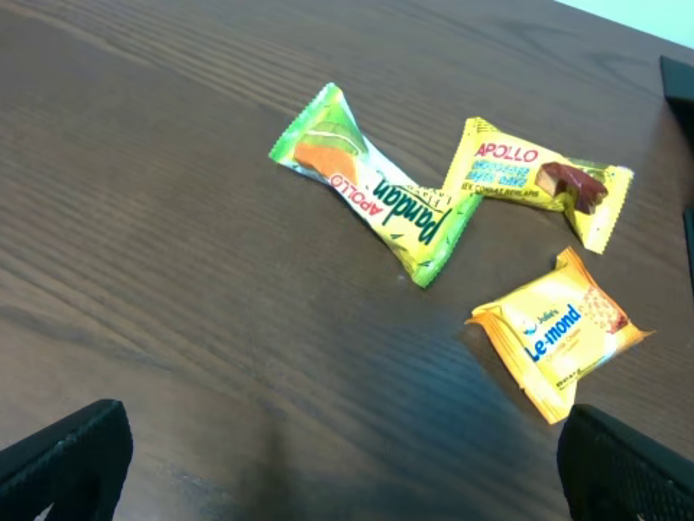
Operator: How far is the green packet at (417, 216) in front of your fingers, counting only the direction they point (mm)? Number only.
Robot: 155
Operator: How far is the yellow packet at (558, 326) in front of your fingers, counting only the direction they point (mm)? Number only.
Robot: 113
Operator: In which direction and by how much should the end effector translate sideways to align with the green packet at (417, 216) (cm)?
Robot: 3.8 to the right
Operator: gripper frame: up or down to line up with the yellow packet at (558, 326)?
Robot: down
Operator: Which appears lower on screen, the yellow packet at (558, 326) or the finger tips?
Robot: the finger tips
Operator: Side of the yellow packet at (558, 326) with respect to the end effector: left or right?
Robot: right
